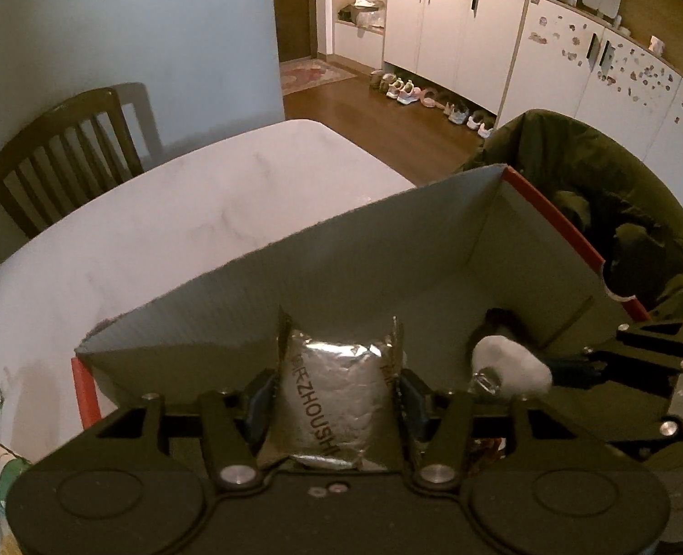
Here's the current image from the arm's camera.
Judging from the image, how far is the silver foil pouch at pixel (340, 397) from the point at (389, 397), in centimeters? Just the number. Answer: 2
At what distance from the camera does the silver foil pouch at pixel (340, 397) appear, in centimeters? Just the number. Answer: 13
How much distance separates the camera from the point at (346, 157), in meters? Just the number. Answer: 0.38
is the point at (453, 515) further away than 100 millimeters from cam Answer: No
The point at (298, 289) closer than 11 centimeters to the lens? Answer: No
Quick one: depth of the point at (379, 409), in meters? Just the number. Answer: 0.13
